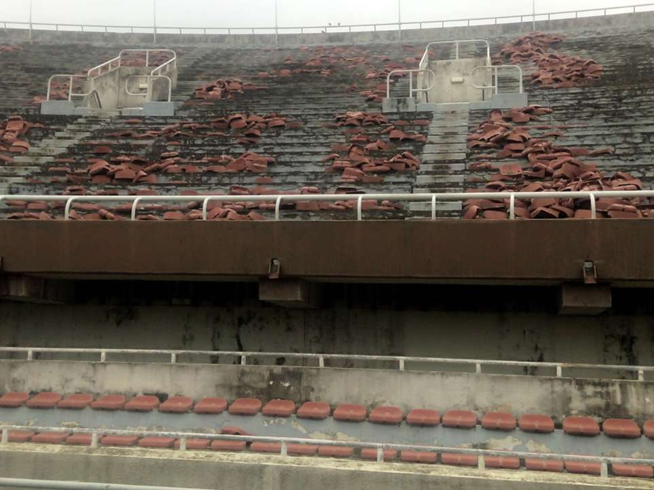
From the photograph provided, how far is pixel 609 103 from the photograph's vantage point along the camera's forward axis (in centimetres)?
1614

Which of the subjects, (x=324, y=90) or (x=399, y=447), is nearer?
(x=399, y=447)

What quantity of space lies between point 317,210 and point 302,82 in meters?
10.1

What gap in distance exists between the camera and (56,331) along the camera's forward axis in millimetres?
11252

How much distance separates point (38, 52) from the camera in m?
25.8

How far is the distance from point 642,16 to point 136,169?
2029cm

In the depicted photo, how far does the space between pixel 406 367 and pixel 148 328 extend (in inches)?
164

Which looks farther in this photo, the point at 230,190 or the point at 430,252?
the point at 230,190

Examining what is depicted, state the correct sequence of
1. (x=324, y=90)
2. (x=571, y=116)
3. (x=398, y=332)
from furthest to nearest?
(x=324, y=90) → (x=571, y=116) → (x=398, y=332)

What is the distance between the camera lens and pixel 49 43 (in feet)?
90.7

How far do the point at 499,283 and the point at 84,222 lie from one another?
5.82m

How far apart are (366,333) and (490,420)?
288cm

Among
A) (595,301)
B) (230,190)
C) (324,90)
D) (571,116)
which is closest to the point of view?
(595,301)

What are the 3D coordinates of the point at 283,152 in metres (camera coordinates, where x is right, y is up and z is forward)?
(-0.94, 1.97, 14.74)

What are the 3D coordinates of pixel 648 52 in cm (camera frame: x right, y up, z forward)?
(926, 557, 2030)

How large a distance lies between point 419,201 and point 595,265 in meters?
3.76

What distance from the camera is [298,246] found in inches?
372

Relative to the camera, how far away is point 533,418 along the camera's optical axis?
27.1ft

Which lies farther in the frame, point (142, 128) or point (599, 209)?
point (142, 128)

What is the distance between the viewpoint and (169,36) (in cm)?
2909

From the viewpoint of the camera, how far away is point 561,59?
20547 millimetres

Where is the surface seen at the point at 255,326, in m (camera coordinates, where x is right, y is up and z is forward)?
(-1.12, -1.28, 10.88)

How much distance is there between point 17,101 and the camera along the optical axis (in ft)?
63.6
